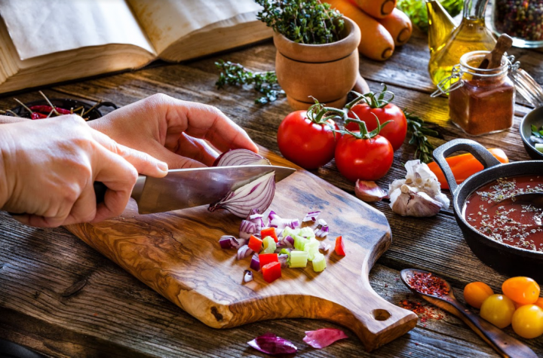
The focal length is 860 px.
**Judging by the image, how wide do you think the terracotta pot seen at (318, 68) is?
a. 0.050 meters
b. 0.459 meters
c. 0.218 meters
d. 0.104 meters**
d

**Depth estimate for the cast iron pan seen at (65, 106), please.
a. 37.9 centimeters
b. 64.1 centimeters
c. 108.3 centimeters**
c

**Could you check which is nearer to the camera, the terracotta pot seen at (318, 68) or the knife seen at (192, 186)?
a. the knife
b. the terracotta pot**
a

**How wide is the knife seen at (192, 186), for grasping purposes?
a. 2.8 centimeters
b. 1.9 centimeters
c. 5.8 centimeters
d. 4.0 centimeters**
d

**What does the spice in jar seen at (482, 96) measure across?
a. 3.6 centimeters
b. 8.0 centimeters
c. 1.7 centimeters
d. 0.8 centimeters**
b

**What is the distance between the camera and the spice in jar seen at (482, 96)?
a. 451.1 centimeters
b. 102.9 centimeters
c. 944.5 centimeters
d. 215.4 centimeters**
b

